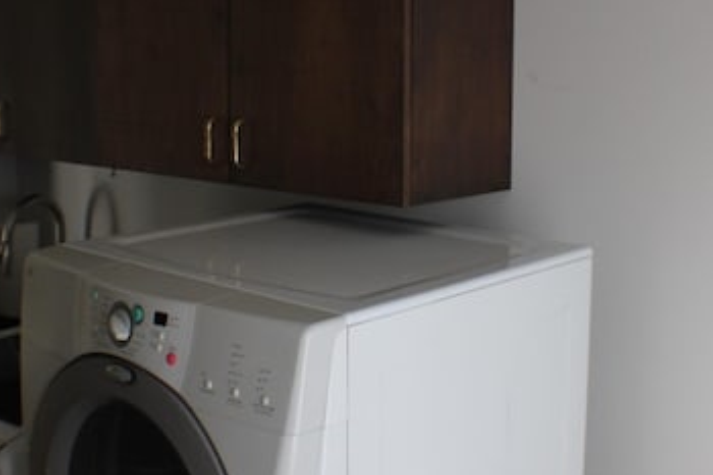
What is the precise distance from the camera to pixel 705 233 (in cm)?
179

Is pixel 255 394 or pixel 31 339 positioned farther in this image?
pixel 31 339

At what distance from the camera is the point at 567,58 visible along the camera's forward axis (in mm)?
1931

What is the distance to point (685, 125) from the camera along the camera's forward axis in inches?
70.7

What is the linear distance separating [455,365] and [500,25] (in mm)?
667

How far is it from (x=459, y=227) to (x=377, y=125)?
34cm

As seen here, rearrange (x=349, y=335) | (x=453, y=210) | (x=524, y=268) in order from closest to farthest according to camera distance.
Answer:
(x=349, y=335) → (x=524, y=268) → (x=453, y=210)

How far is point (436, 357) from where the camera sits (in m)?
1.57

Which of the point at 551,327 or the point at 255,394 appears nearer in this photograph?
the point at 255,394

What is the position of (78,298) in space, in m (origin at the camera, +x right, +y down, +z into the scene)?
(-0.42, 0.09, 1.69)

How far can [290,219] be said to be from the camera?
7.13 ft

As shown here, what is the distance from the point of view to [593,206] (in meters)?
1.93

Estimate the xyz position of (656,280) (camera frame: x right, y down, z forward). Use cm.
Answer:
(50, 7, 186)

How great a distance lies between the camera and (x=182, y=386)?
5.01 ft

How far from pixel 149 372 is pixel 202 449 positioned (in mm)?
145

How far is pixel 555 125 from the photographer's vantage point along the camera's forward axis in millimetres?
1968

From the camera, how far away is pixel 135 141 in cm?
229

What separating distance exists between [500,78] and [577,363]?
0.52 m

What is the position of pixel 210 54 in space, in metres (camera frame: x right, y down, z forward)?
(-0.27, -0.34, 2.08)

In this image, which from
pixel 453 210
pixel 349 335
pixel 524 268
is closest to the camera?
pixel 349 335

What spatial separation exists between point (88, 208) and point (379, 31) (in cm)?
144

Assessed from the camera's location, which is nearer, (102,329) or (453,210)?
(102,329)

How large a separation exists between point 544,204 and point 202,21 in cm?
72
